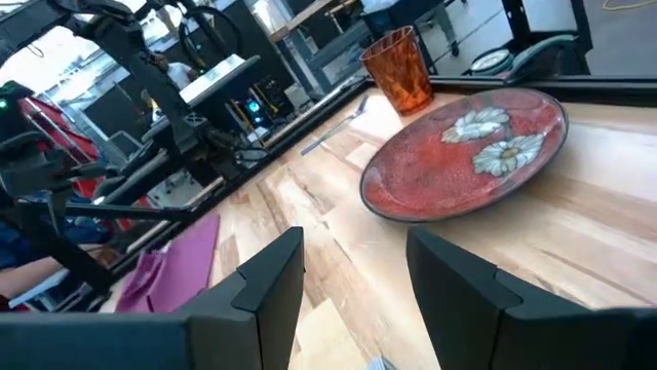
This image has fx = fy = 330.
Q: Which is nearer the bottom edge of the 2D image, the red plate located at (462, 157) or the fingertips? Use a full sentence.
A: The fingertips are closer to the bottom edge than the red plate located at (462, 157).
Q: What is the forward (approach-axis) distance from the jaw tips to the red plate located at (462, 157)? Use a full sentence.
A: Measured along the approach axis, the fingertips are short of the red plate located at (462, 157) by 25.3 centimeters.
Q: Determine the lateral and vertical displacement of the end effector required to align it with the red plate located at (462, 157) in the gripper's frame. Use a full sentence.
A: To line the gripper up with the red plate located at (462, 157) in its own frame, it should move 13.7 centimeters to the right and 4.2 centimeters down.
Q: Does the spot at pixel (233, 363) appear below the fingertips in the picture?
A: Yes.
